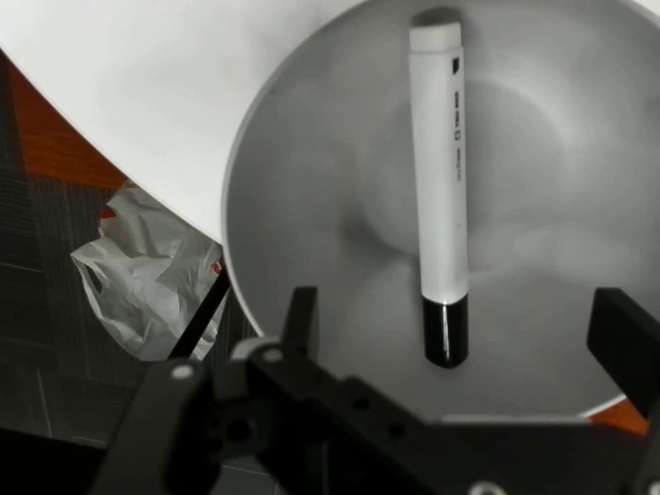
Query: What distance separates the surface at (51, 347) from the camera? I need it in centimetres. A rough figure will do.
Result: approx. 143 centimetres
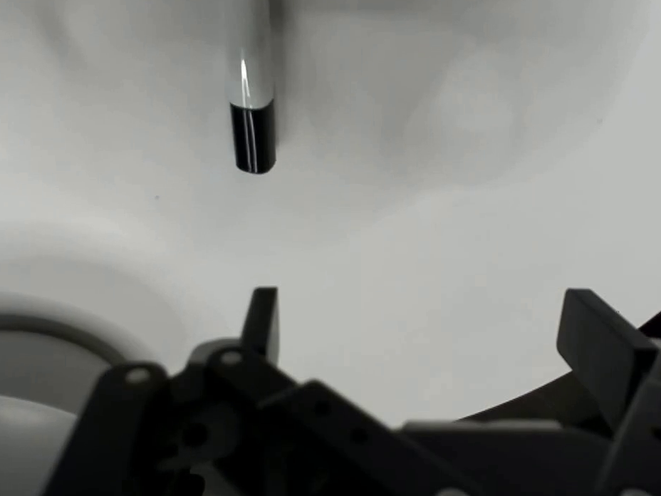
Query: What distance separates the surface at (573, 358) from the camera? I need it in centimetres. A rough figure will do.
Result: approx. 15 centimetres
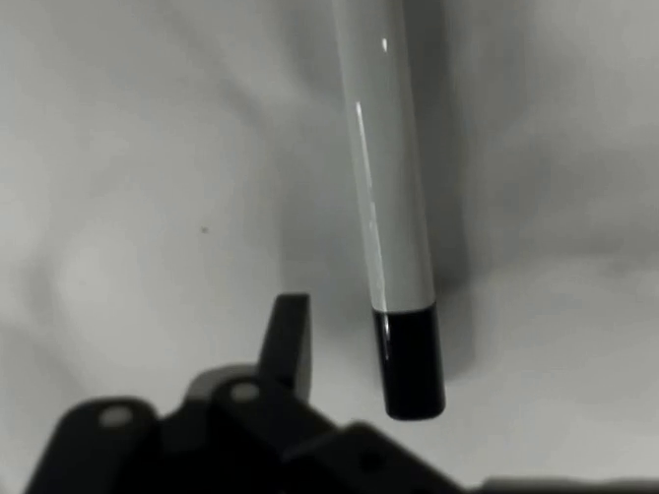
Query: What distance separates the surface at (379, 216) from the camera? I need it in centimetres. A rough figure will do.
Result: approx. 19 centimetres
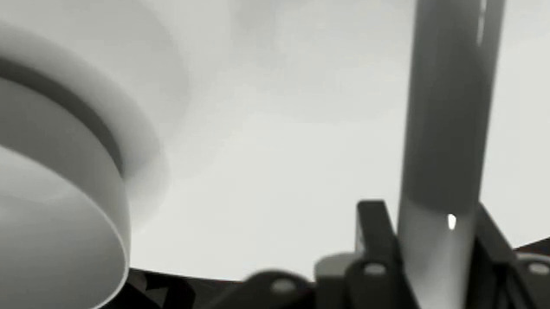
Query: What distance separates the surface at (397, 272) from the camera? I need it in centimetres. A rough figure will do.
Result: approx. 13 centimetres
